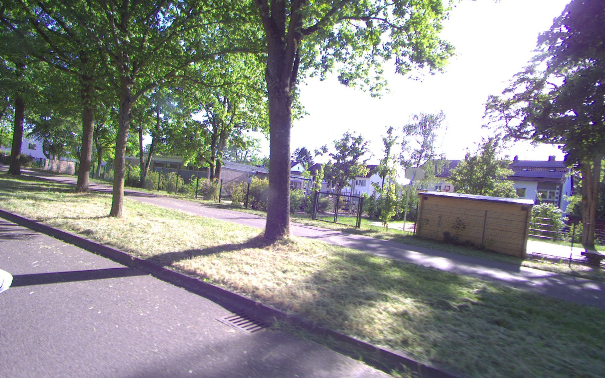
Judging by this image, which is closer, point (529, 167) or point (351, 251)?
point (351, 251)

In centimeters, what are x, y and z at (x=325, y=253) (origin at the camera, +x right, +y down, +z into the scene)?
(48, 119, 690)

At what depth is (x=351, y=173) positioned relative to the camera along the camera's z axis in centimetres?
4449

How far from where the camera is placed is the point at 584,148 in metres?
10.6

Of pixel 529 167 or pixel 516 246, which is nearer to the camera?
pixel 516 246

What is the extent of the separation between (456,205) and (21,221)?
1429 cm

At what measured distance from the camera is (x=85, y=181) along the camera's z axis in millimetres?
14403

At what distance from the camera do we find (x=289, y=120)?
7.34 m

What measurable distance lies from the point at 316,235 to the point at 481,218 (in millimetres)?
6766

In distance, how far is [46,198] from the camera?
11.5 metres

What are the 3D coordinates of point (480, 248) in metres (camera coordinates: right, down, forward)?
(6.57, 1.81, 11.56)

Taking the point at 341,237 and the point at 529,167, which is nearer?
the point at 341,237

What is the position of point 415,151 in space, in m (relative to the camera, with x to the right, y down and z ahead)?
(12.77, -5.10, 35.55)

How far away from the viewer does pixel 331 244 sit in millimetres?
8399

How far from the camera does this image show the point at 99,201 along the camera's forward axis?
12740mm

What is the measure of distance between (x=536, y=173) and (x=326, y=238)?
42377 millimetres

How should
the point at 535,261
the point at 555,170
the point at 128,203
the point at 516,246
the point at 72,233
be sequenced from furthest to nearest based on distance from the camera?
the point at 555,170
the point at 128,203
the point at 516,246
the point at 535,261
the point at 72,233

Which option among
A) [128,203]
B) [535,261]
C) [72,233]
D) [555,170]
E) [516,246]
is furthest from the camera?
[555,170]

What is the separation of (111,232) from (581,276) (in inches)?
478

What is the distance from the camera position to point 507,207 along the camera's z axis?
1181cm

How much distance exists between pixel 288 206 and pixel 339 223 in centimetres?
922

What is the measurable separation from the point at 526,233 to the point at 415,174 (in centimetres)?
728

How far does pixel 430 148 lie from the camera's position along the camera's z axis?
1399 inches
